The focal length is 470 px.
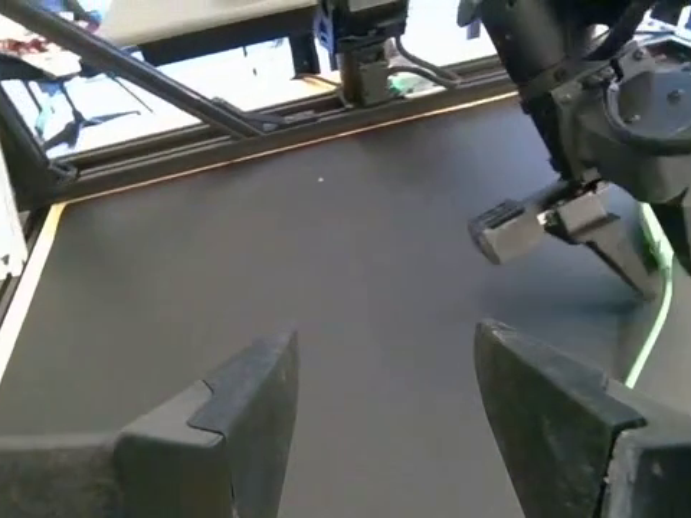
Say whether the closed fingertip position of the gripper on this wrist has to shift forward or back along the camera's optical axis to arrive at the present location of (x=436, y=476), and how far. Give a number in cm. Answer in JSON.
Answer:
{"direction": "forward", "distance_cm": 12.8}

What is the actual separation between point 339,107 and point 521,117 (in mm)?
198

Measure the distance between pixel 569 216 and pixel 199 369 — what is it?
24.3cm

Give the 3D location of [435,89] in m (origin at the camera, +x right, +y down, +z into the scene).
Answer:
(0.099, -0.186, 0.515)

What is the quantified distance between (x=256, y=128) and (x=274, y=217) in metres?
0.14

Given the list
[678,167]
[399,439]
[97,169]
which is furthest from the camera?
[97,169]

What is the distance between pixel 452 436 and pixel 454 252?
146 mm

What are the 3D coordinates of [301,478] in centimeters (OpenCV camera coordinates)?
(-2.3, 11.5, 24.6)

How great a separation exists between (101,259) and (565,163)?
368 millimetres

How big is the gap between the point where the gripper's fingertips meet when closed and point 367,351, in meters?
0.20

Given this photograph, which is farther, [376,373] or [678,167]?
[376,373]

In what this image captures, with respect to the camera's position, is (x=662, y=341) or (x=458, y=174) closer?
(x=662, y=341)

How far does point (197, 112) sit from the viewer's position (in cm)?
47.5

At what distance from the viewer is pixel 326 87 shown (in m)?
0.58

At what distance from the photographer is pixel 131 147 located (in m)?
0.52

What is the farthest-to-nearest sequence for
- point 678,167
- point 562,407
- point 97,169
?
point 97,169, point 678,167, point 562,407

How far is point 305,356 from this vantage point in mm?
303

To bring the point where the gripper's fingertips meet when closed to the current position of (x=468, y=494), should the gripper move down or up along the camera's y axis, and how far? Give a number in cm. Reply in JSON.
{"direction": "down", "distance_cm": 9.7}

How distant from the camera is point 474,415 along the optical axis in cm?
25.8

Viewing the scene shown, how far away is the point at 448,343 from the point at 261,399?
239 millimetres

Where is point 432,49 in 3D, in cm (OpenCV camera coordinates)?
(11.5, -27.5, 61.3)

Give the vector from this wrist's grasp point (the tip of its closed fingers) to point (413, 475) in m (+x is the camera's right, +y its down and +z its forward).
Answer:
(0.022, 0.092, 0.130)

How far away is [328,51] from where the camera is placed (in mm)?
470

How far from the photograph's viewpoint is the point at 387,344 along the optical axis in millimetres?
301

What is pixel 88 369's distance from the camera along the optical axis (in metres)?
0.32

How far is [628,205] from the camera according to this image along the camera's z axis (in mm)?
366

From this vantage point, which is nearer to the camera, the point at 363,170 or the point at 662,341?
the point at 662,341
